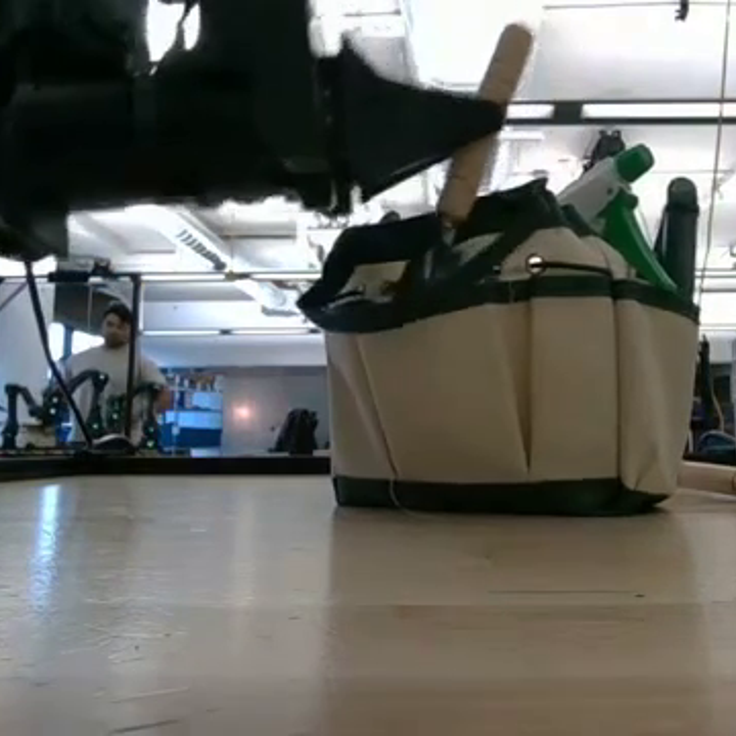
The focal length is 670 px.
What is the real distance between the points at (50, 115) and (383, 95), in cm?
13.4
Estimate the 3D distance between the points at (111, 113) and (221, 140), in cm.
4.4
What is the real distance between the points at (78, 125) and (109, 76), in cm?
2.6
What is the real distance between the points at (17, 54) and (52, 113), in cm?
4.3
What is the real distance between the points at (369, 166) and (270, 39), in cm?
7.5
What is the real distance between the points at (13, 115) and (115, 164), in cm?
4.1
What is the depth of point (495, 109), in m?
0.30
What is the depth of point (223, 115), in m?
0.27
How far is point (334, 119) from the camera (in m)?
0.27
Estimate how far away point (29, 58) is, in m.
0.29
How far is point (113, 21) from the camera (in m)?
0.29
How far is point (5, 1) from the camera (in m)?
0.31
